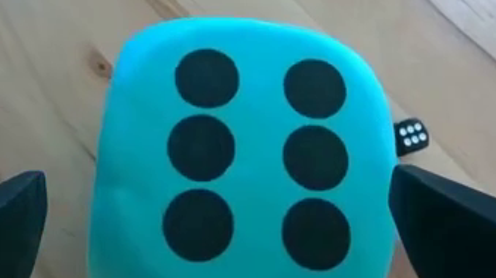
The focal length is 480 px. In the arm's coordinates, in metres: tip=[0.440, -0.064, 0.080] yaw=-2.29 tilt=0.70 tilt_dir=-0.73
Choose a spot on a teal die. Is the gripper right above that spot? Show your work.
Teal die: pixel (231, 176)
Going straight down, the gripper lands at: (228, 201)
Gap right in the picture ≈ 0.001 m
Gap up in the picture ≈ 0.006 m
Picture right, in the arm's axes = (cos(yaw), sin(yaw)) = (cos(-2.29), sin(-2.29)) = (-0.659, -0.752)
Picture up, in the arm's axes = (-sin(yaw), cos(yaw)) = (0.752, -0.659)
Move = gap right × picture right + gap up × picture up = 0.001 × (-0.659, -0.752) + 0.006 × (0.752, -0.659) = (0.004, -0.005) m
Goal = tip + move = (0.440, -0.064) + (0.004, -0.005) = (0.444, -0.069) m
Length of the move = √(0.004² + (-0.005)²) = 0.006 m
Lined up (within 0.02 m)? 0.006 < 0.02, so yes
